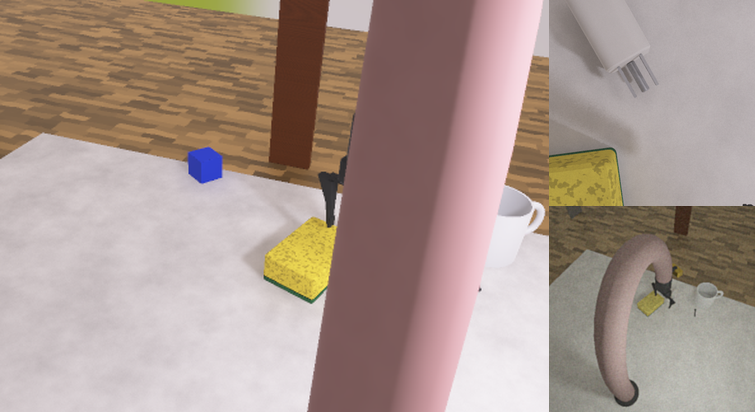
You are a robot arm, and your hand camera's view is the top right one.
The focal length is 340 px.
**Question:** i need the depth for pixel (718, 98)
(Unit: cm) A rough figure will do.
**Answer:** 20 centimetres

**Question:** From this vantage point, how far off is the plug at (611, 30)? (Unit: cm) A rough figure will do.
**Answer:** 16 centimetres

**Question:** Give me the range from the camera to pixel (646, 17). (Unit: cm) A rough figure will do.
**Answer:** 19 centimetres

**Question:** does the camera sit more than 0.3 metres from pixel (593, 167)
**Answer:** no

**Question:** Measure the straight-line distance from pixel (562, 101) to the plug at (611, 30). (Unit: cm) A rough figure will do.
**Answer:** 6 centimetres

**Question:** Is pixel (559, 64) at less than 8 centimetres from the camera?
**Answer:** no

